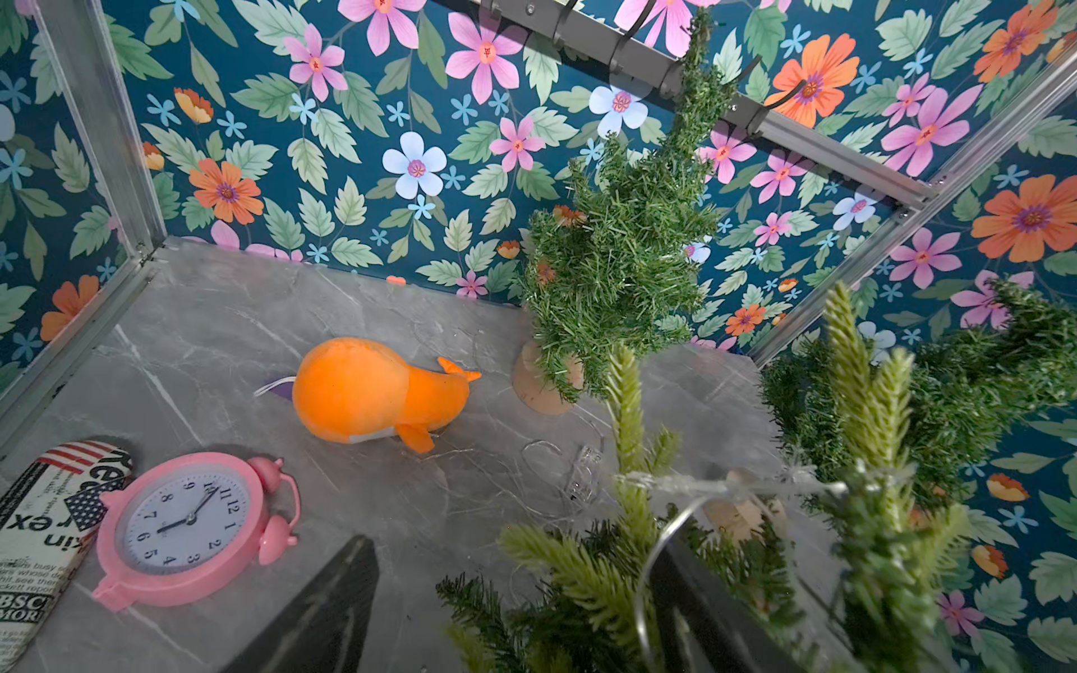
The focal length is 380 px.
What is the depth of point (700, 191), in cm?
37.5
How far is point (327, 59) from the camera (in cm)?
44.0
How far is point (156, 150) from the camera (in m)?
0.478
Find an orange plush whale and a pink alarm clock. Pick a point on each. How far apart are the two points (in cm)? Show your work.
Orange plush whale: at (360, 396), depth ≈ 38.1 cm
Pink alarm clock: at (188, 524), depth ≈ 31.1 cm
Offset across the image ≈ 14.4 cm
Depth offset = 38.1 − 31.1 = 7.0 cm
Distance = √(offset across the image² + depth offset²) = √(14.4² + 7.0²) = 16.0 cm
